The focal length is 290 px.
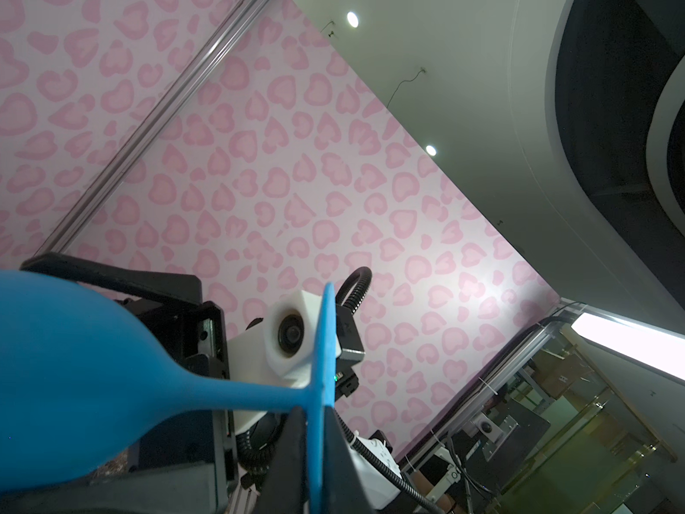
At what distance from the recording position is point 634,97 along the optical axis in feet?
6.318

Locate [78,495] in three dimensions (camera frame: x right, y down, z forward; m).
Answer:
(-0.084, 0.071, 0.083)

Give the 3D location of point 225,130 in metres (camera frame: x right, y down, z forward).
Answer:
(-0.286, -0.289, 0.677)

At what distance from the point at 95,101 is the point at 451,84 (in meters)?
2.261

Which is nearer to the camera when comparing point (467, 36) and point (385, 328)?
point (385, 328)

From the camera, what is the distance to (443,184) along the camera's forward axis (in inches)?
30.21

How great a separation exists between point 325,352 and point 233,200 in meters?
0.683

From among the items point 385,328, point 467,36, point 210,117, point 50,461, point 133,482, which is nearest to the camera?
point 50,461

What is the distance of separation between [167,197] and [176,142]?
0.128 m

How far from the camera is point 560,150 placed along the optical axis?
203.2 cm

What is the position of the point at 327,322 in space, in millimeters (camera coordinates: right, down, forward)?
(-6, 22, 103)

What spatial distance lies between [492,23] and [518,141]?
75.2 cm

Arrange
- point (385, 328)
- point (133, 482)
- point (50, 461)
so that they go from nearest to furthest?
point (50, 461)
point (133, 482)
point (385, 328)

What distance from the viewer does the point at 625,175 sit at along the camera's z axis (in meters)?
2.108

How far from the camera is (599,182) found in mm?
2152

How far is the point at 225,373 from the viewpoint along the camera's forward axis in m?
0.167

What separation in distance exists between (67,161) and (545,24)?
2034mm

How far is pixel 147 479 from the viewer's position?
0.102m

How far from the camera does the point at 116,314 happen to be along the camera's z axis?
3.65 inches

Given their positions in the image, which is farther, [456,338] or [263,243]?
[456,338]

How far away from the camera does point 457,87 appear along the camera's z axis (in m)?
2.154

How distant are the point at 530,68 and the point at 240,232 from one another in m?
1.884

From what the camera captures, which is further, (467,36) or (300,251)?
(467,36)
